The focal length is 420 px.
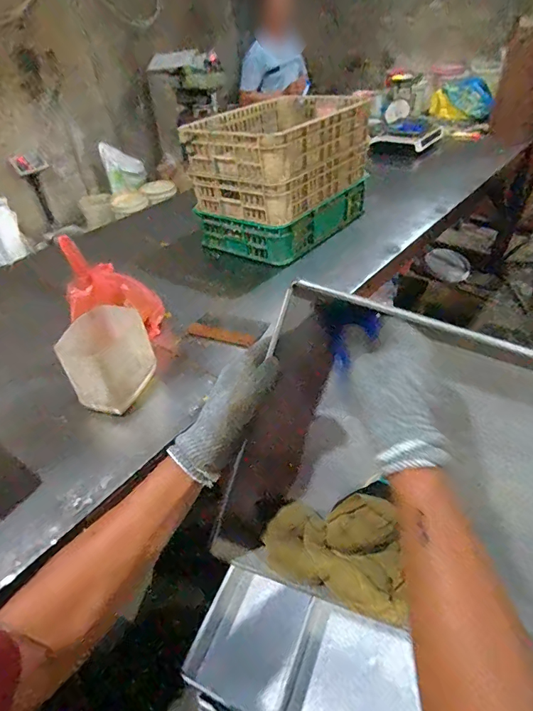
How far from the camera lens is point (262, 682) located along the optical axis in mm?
589

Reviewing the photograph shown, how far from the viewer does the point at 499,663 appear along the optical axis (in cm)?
26.4

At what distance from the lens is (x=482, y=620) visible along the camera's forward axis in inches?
10.98

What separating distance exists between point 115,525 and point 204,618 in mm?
342

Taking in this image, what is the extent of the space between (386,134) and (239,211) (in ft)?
4.844

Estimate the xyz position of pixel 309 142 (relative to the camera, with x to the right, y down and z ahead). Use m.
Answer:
(0.130, -0.644, 1.259)

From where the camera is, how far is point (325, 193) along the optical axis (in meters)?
1.453

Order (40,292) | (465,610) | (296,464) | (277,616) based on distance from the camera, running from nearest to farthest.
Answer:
(465,610) → (296,464) → (277,616) → (40,292)

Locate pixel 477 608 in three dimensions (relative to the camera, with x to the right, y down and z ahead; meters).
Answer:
(0.143, 0.172, 0.283)

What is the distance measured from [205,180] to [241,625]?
1268mm

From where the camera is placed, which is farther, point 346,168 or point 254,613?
point 346,168

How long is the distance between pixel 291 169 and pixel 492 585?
1201 mm

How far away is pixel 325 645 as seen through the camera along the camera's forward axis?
645 mm

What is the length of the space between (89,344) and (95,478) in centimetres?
28.1

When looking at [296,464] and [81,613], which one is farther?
[296,464]

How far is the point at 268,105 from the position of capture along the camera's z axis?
1627mm

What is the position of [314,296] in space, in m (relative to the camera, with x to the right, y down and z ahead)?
(0.052, -0.064, 0.455)

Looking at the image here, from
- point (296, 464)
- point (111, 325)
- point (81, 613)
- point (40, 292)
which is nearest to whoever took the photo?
point (81, 613)

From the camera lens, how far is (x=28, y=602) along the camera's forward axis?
35.6cm

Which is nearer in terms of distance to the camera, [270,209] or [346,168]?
[270,209]

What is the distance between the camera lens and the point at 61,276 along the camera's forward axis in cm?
114.3

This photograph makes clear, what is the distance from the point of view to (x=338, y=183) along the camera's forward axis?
58.03 inches

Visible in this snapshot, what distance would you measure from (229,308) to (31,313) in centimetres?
54.0
